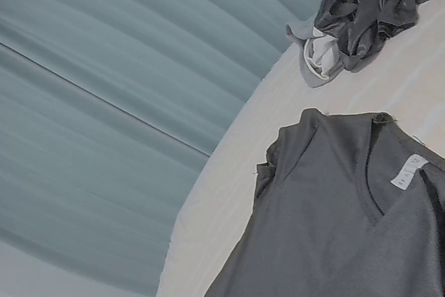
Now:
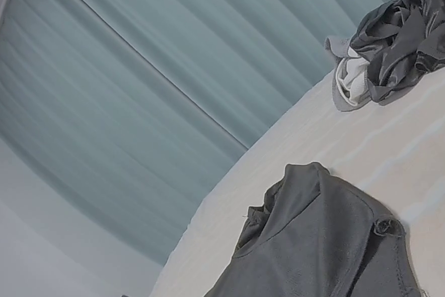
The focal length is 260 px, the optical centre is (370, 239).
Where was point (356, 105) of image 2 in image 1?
[327, 78]
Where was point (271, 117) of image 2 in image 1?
[228, 118]
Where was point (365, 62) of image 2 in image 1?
[332, 39]
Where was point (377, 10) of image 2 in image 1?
out of view
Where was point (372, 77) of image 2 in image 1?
[343, 49]
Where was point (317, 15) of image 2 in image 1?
[253, 10]
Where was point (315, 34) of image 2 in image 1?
[255, 29]
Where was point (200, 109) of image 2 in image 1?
[154, 128]
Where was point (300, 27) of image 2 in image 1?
[239, 25]
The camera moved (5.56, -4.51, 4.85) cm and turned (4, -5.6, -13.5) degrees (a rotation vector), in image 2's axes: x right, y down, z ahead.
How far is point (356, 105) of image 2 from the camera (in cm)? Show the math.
Match in image 1: (327, 78)
Lens distortion: too large to triangulate
Depth by eye ≈ 39.2 cm
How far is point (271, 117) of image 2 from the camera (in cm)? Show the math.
Match in image 1: (228, 118)
Lens distortion: too large to triangulate
Depth by eye ≈ 142.9 cm
